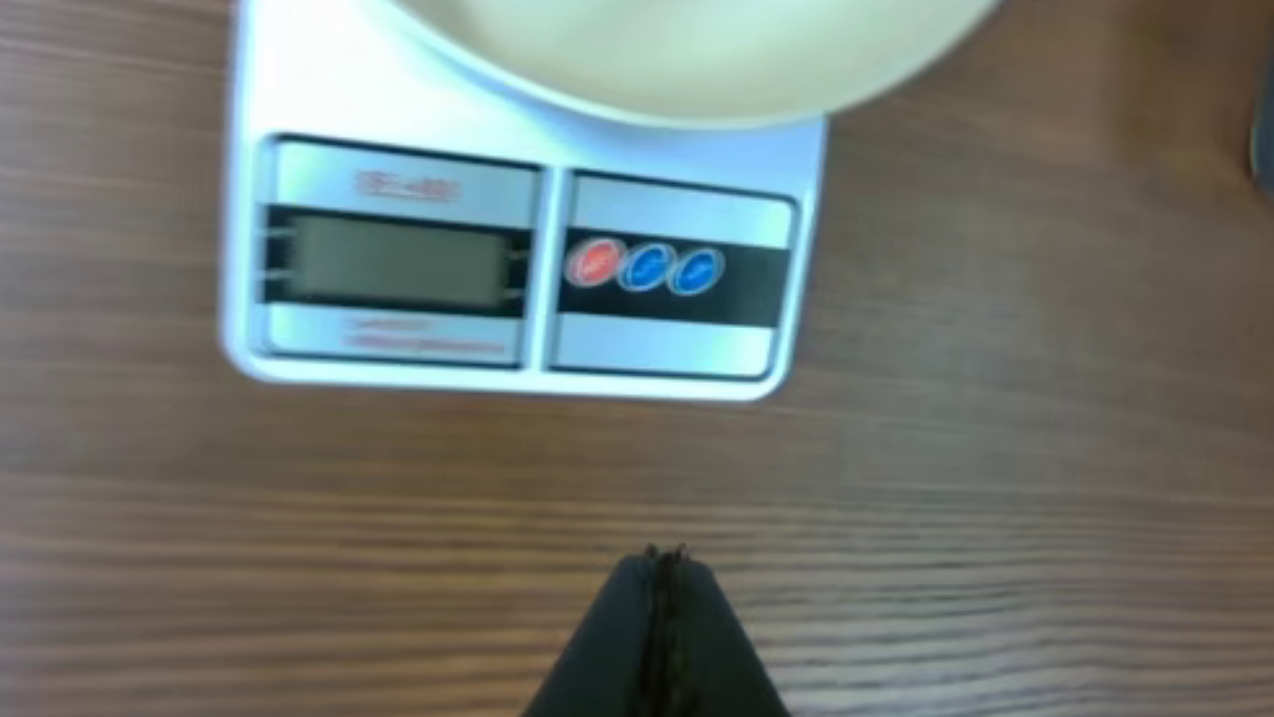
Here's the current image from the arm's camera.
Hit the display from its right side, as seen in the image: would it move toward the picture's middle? No.
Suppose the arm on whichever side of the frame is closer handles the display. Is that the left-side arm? Yes.
